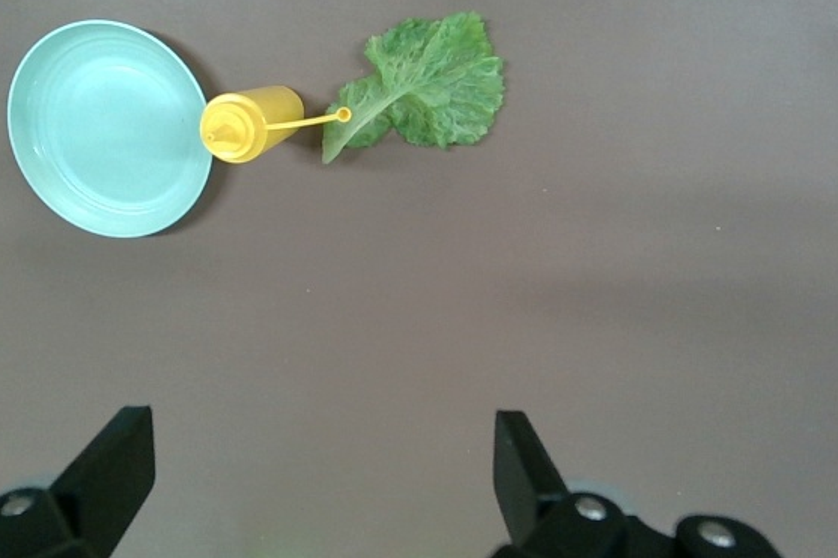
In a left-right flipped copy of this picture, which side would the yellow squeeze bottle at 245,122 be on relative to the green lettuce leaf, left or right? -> right
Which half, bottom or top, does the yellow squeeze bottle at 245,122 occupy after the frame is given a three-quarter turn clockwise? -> bottom
